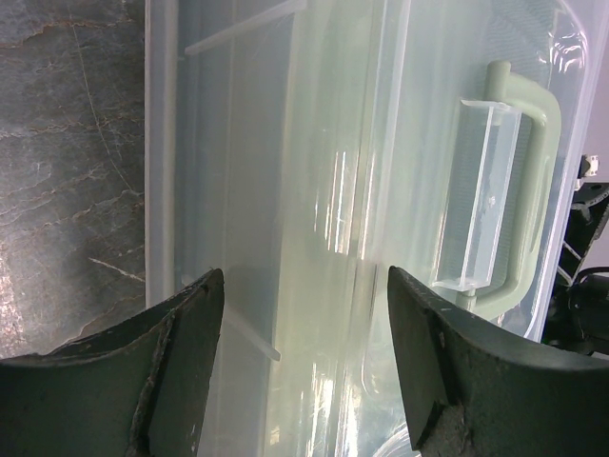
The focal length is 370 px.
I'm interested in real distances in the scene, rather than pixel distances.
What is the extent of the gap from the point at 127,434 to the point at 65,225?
0.773 feet

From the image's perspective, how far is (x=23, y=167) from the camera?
239 millimetres

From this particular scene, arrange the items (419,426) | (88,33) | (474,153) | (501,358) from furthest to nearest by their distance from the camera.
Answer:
(88,33)
(474,153)
(419,426)
(501,358)

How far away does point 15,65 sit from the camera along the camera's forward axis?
8.92 inches

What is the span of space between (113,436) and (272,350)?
0.061 m

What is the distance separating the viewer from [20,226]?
245 mm

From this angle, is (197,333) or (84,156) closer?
(197,333)

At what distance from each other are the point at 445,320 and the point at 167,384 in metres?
0.068

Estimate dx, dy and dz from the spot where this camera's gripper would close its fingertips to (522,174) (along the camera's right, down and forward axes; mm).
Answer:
(100, -45, 21)

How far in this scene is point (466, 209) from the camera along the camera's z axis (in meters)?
0.157

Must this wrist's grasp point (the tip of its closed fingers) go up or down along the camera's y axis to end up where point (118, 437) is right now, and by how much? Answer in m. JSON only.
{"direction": "down", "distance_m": 0.019}

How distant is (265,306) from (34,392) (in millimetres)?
78

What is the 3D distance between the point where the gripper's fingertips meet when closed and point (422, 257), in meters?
0.055

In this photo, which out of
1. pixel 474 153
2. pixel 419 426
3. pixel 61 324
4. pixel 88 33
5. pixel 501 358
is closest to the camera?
pixel 501 358

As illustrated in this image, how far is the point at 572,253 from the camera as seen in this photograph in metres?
0.300

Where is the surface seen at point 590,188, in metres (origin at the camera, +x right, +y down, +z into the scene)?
(0.234, -0.034, 0.308)

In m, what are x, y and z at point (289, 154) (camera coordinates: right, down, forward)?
(-0.006, -0.023, 0.115)

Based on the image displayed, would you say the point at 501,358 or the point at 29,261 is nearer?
the point at 501,358

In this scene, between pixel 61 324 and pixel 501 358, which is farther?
pixel 61 324

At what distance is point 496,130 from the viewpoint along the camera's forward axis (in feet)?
0.513

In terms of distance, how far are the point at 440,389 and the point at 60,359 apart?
7.9cm

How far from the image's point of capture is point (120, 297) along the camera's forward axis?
289 millimetres

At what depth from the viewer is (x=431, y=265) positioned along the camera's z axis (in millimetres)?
170

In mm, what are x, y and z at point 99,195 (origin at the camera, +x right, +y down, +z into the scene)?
(-152, -24, 266)

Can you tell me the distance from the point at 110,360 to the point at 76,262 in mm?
243

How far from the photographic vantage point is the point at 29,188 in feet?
0.797

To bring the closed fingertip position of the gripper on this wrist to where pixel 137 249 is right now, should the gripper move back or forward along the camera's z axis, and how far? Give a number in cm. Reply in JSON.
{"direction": "forward", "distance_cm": 13.9}
